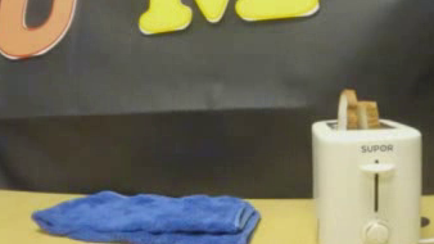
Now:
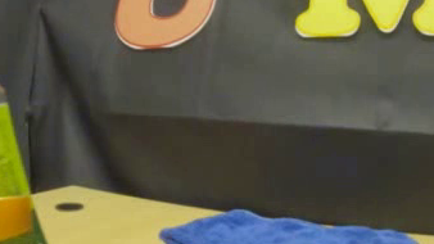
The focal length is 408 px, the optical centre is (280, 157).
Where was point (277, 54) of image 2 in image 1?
[127, 51]
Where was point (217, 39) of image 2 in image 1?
[77, 42]
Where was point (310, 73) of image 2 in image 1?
[153, 65]
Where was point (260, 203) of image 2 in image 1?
[123, 185]
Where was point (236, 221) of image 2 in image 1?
[99, 200]
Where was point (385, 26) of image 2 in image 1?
[213, 16]
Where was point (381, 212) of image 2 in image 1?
[224, 182]
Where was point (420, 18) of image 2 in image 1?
[242, 6]
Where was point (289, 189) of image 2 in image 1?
[145, 169]
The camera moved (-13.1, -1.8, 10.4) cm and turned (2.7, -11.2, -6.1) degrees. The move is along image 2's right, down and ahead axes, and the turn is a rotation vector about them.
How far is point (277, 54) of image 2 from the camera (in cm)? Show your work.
Same point in image 1: (127, 51)
Lens distortion: too large to triangulate
Depth ≈ 71.3 cm
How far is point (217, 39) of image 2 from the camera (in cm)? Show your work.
Same point in image 1: (77, 42)
Lens distortion: too large to triangulate
Depth ≈ 76.4 cm
